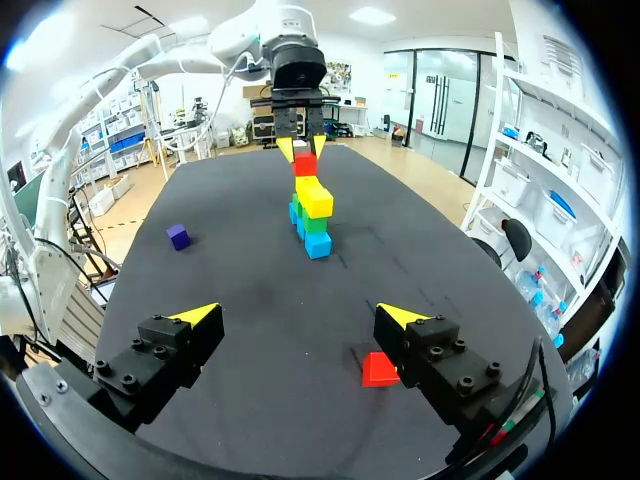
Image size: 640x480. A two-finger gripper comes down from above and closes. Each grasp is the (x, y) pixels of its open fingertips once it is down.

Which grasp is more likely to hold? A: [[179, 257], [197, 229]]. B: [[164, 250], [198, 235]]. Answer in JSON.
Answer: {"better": "B", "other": "slips"}

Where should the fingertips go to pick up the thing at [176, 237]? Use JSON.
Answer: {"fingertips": [[164, 248], [195, 232]]}

